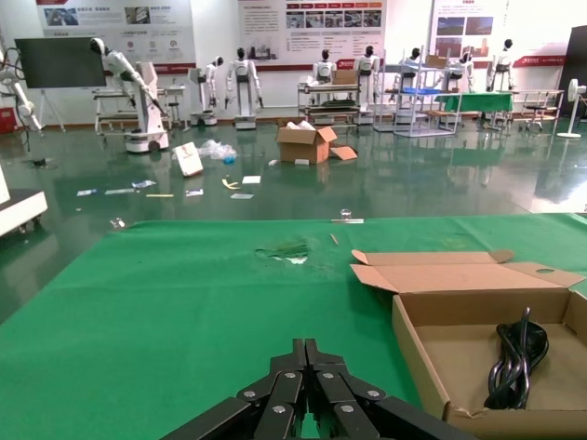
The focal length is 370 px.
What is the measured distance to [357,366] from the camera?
409 mm

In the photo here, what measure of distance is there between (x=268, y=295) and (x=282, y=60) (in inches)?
215.24

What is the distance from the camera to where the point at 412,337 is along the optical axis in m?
0.389

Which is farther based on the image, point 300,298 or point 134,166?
point 134,166

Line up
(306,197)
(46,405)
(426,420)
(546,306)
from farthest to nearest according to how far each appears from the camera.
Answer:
(306,197), (546,306), (46,405), (426,420)

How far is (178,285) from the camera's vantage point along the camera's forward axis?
57.1cm

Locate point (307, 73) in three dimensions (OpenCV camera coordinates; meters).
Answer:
(0.211, -2.224, 5.496)

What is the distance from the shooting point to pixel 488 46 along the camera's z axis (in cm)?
526.4

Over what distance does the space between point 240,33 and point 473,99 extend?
3.394m

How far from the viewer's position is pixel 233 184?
341.9 centimetres

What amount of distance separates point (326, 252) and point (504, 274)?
0.939 feet

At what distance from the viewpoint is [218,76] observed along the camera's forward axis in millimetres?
5609

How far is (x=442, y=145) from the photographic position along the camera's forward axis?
4648mm

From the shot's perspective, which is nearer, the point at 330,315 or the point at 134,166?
the point at 330,315

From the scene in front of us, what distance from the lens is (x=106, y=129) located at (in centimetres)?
536.0

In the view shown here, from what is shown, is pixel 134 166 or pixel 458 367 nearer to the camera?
pixel 458 367

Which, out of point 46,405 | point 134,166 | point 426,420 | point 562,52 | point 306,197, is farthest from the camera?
point 562,52

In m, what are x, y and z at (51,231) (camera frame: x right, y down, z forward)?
(-1.687, 0.078, 2.513)

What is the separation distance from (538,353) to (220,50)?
5.736 m

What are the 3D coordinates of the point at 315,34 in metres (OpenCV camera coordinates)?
(0.327, -2.711, 5.301)

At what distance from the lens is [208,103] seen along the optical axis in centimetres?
566.9

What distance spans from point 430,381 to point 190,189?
324.3 centimetres

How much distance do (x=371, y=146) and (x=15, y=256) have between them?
3.842 m
